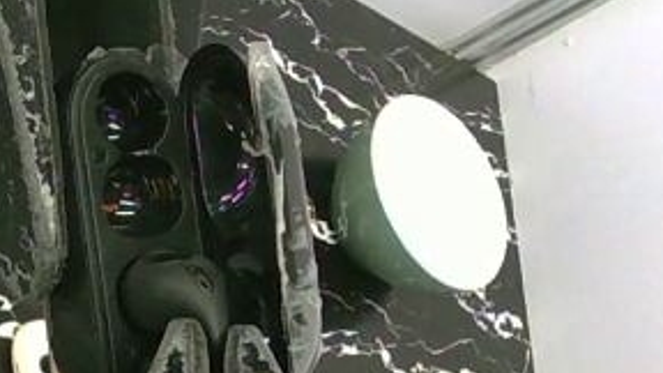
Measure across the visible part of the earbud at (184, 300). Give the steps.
True size ≈ 1.7 cm
Edge pixels: (120, 297), (225, 302)
Apparent size = sqrt((225 - 120)^2 + (302 - 297)^2) = 105 px
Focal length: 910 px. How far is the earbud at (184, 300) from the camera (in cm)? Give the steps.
Distance = focal length * true size / apparent size = 910 * 1.7 / 105 = 14.7 cm
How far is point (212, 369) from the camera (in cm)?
13.3
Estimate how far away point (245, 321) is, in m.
0.154
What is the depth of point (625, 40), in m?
0.826
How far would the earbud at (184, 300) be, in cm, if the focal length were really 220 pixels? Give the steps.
Distance = focal length * true size / apparent size = 220 * 1.7 / 105 = 3.6 cm
